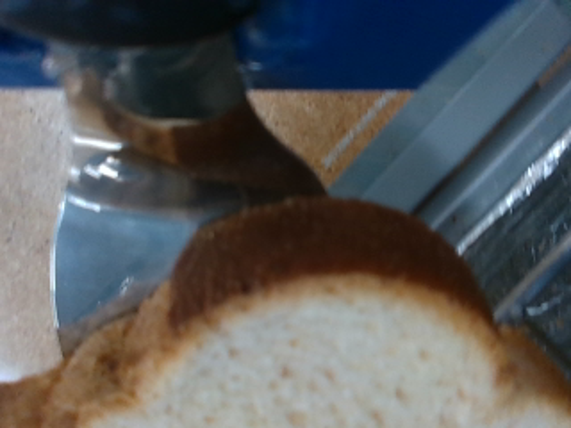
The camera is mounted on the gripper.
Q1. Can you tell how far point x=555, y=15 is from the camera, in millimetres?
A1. 152 millimetres

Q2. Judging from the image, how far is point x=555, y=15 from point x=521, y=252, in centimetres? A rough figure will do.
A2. 7 centimetres

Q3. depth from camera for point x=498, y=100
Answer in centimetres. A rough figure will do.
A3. 15 centimetres

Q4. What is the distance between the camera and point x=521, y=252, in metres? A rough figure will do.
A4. 0.16 metres

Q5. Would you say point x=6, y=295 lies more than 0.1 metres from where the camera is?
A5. yes

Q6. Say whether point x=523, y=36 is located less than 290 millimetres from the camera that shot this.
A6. yes

